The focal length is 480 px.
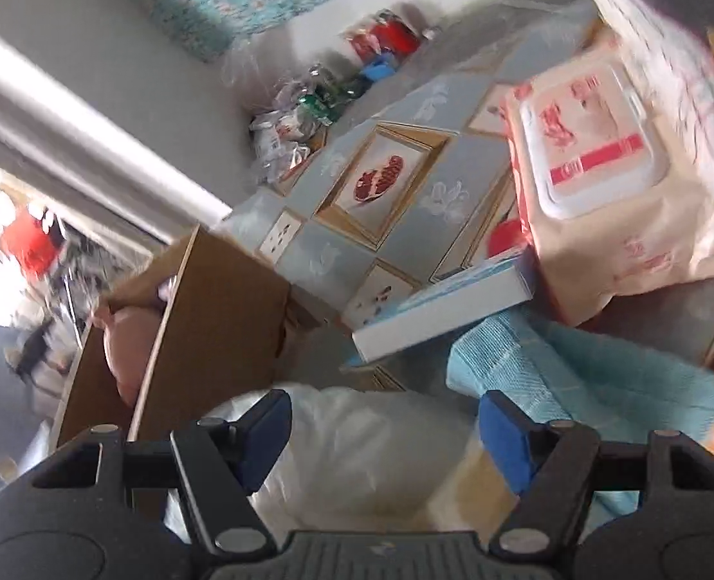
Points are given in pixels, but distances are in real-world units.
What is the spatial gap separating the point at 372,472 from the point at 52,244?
270.8cm

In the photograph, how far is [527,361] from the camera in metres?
0.228

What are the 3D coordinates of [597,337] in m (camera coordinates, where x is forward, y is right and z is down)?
(0.235, 0.129, 0.026)

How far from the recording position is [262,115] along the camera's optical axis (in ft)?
6.220

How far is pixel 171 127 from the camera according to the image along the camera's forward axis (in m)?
1.696

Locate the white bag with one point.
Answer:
(363, 462)

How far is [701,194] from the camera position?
19.7 cm

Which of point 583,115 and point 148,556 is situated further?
point 583,115

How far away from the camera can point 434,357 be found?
0.319m

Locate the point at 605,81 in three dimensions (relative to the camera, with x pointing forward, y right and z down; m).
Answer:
(0.262, 0.160, -0.137)

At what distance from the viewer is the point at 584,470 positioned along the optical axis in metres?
0.073

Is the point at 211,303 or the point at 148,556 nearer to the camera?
the point at 148,556

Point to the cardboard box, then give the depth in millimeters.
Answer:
[209, 314], 422 millimeters

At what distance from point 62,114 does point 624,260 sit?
1873 mm

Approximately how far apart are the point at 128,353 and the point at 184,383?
0.675 ft

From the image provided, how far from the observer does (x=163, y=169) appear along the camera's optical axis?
1713mm

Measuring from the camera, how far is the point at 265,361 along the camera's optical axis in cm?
44.9

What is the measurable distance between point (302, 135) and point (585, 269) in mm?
1619

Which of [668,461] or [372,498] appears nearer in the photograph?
[668,461]
